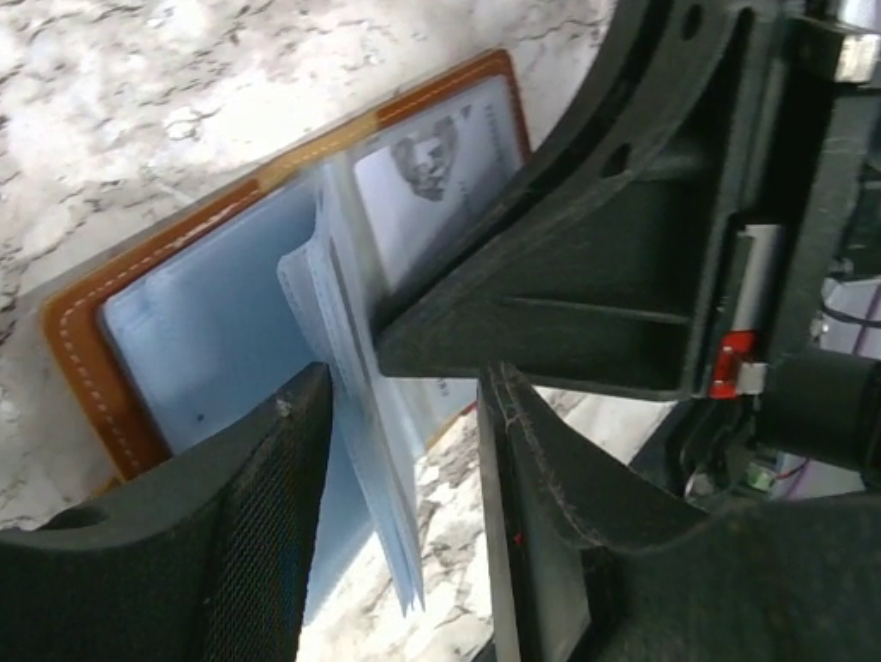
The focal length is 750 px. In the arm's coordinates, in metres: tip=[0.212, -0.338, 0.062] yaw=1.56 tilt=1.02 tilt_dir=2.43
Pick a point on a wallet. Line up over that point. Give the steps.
Wallet: at (239, 297)
Spot straight below the gripper: (271, 341)
Gap right in the picture ~ -0.008 m
Gap up in the picture ~ 0.012 m
Picture right, in the arm's axes = (cos(yaw), sin(yaw)) = (cos(1.56), sin(1.56)) = (0.011, 1.000)
Picture up, in the arm's axes = (-sin(yaw), cos(yaw)) = (-1.000, 0.011)
Move = gap right * picture right + gap up * picture up = -0.008 * (0.011, 1.000) + 0.012 * (-1.000, 0.011) = (-0.012, -0.008) m
Goal = tip + move = (0.212, -0.338) + (-0.012, -0.008) = (0.200, -0.346) m
Length of the move = sqrt((-0.012)**2 + (-0.008)**2) = 0.014 m
Lined up before the move (within 0.02 m)? 0.014 < 0.02, so yes
